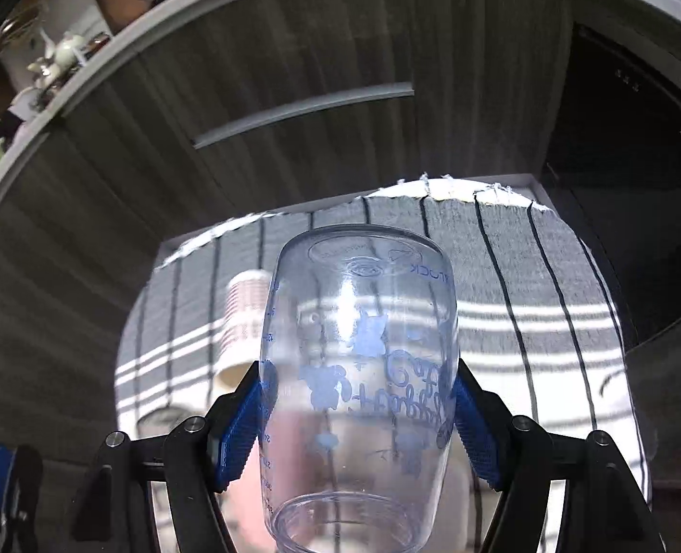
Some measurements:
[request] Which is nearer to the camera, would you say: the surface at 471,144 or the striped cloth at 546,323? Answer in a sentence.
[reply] Between the surface at 471,144 and the striped cloth at 546,323, the lens is nearest to the striped cloth at 546,323.
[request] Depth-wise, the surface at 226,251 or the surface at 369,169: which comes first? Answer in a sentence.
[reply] The surface at 226,251 and the surface at 369,169 differ in depth, and the closer of them is the surface at 226,251.
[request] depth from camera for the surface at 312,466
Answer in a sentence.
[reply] Relative to the camera, the surface at 312,466 sits at a depth of 77 mm.
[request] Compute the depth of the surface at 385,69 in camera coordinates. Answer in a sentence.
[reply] The surface at 385,69 has a depth from the camera of 553 mm.
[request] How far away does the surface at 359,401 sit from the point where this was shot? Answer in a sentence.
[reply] Seen from the camera, the surface at 359,401 lies at a depth of 81 mm.
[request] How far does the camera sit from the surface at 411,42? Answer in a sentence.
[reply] The z-distance from the camera to the surface at 411,42 is 486 mm.
